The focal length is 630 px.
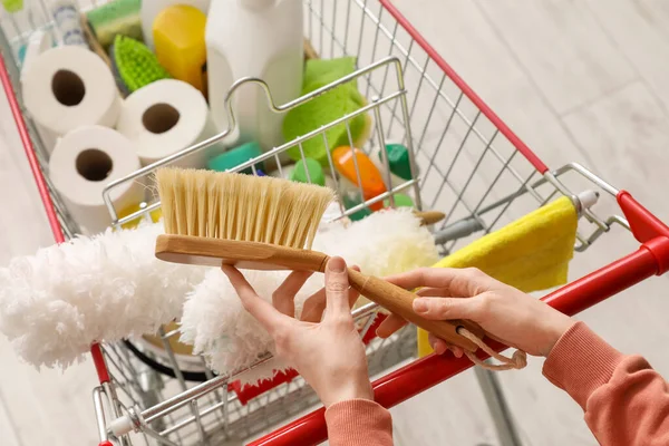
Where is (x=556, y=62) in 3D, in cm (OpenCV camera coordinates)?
(48, -34, 134)

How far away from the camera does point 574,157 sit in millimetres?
1234

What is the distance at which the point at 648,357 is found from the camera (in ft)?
3.41

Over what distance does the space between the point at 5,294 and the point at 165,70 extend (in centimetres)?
53

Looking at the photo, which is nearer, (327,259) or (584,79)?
(327,259)

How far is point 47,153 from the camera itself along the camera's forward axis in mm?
875

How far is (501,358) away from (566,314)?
0.07 meters

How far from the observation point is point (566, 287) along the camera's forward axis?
19.3 inches

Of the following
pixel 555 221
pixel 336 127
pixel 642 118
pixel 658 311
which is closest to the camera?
pixel 555 221

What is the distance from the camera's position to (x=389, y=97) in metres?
0.66

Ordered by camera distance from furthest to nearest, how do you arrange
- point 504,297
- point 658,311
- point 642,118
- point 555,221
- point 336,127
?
point 642,118 > point 658,311 > point 336,127 > point 555,221 > point 504,297

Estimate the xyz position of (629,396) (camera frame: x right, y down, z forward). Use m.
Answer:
(0.21, 0.12, 0.44)

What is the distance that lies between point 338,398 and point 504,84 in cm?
104

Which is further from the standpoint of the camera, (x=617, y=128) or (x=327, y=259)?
(x=617, y=128)

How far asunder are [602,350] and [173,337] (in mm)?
527

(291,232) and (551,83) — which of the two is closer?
(291,232)

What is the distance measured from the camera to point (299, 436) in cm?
45

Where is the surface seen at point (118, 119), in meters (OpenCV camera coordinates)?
(-0.30, -0.14, 0.86)

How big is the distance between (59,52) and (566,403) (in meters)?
0.92

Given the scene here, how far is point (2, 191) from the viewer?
1.18 metres

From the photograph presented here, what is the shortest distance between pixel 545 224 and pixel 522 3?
1.02m

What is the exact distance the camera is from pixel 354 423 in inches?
16.6

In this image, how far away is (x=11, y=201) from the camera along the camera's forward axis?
117cm
